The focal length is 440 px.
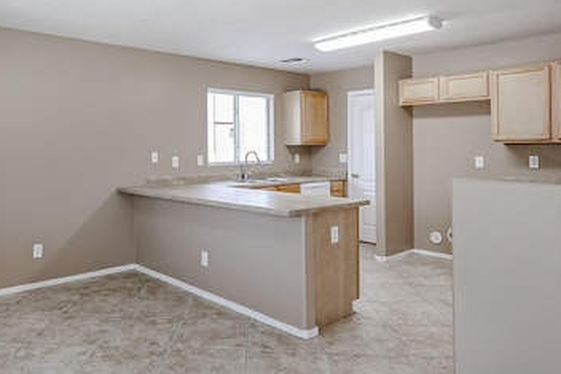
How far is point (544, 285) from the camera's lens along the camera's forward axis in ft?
7.18

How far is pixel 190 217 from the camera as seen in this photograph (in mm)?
4102

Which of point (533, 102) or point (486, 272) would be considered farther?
point (533, 102)

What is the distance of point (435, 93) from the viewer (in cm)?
529

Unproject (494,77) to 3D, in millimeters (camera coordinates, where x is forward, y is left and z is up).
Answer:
(4810, -2121, 1141)

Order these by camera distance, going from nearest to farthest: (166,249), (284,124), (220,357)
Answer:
(220,357)
(166,249)
(284,124)

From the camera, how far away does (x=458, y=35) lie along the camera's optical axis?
15.4 ft

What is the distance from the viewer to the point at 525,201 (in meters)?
2.21

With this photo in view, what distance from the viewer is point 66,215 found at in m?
4.18

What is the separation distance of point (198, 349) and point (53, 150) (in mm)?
2421

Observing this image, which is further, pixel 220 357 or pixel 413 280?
pixel 413 280

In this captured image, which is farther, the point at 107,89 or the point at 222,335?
the point at 107,89

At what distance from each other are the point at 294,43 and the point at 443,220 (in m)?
2.75

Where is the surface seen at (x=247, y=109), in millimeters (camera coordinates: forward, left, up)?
(6068, 476, 1093)

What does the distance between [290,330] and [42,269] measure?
8.05 ft

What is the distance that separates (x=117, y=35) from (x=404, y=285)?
12.1 ft

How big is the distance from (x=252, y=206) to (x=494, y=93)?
3.01m

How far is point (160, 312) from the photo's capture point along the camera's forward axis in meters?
3.60

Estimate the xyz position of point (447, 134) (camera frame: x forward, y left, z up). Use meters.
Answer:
(5.58, -1.91, 0.65)

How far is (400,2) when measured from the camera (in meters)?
3.54

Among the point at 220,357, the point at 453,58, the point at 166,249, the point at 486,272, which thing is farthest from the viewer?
the point at 453,58

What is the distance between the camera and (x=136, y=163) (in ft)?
15.5

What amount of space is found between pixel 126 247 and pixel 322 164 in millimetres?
3234
